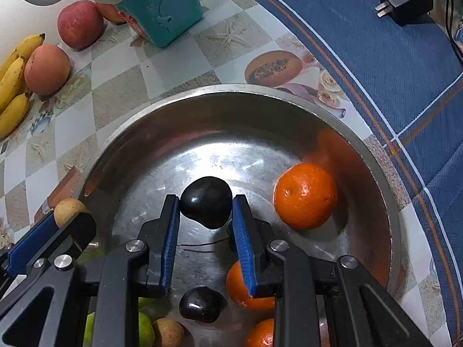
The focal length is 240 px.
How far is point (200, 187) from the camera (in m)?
0.12
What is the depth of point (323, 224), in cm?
13.5
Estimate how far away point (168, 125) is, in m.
0.18
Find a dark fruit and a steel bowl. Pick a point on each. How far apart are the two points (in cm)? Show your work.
Dark fruit: at (207, 198), depth ≈ 11.7 cm
Steel bowl: at (241, 134), depth ≈ 17.3 cm
Gap across the image ≈ 4.3 cm
Depth gap = 17.3 - 11.7 = 5.6 cm
Total distance = √(gap across the image² + depth gap²) = √(4.3² + 5.6²) = 7.1 cm
